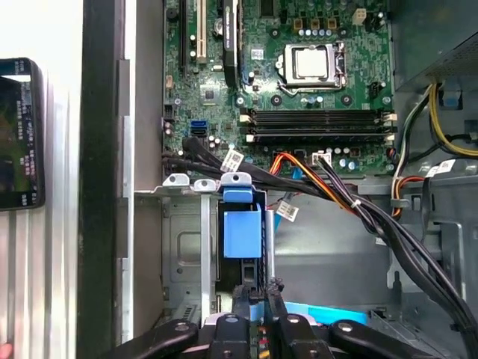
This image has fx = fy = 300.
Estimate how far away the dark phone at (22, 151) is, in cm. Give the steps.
True span ≈ 16.5 cm
Edges: (22, 57), (22, 209)
Apparent span = 209 - 57 = 152 px
Distance = focal length · true span / apparent span = 300 · 16.5 / 152 = 32.6 cm
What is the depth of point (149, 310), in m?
0.249
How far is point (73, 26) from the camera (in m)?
0.336
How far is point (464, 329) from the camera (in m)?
0.187
